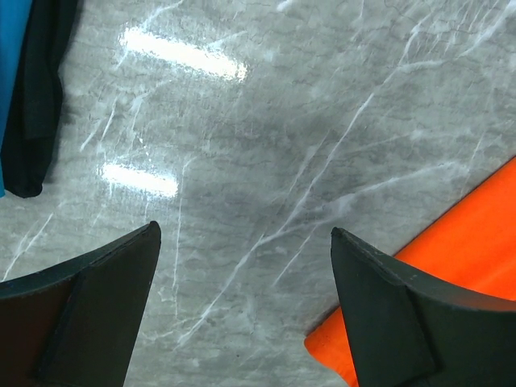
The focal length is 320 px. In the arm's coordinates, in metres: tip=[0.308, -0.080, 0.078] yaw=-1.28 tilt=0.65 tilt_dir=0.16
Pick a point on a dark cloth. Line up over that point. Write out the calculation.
Dark cloth: pixel (35, 112)
Going straight down, the gripper lands at: (239, 197)
Error right in the picture ~ -0.113 m
Error up in the picture ~ 0.056 m
Picture right, in the arm's axes = (cos(yaw), sin(yaw)) = (cos(-1.28), sin(-1.28)) = (0.287, -0.958)
Picture up, in the arm's axes = (-sin(yaw), cos(yaw)) = (0.958, 0.287)
Move = error right * picture right + error up * picture up = -0.113 * (0.287, -0.958) + 0.056 * (0.958, 0.287) = (0.021, 0.124) m
Target = tip + move = (0.308, -0.080) + (0.021, 0.124) = (0.329, 0.044) m
Length of the move = sqrt(0.021**2 + 0.124**2) = 0.126 m
Lined up to begin with (within 0.02 m)? 0.126 >= 0.02, so no
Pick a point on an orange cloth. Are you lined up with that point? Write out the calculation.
Orange cloth: pixel (466, 249)
Going straight down, the gripper lands at: (239, 197)
Error right in the picture ~ 0.165 m
Error up in the picture ~ -0.039 m
Picture right, in the arm's axes = (cos(yaw), sin(yaw)) = (cos(-1.28), sin(-1.28)) = (0.287, -0.958)
Picture up, in the arm's axes = (-sin(yaw), cos(yaw)) = (0.958, 0.287)
Move = error right * picture right + error up * picture up = 0.165 * (0.287, -0.958) + (-0.039) * (0.958, 0.287) = (0.010, -0.169) m
Target = tip + move = (0.308, -0.080) + (0.010, -0.169) = (0.318, -0.249) m
Length of the move = sqrt(0.010**2 + (-0.169)**2) = 0.169 m
Lined up (within 0.02 m)? 0.169 >= 0.02, so no
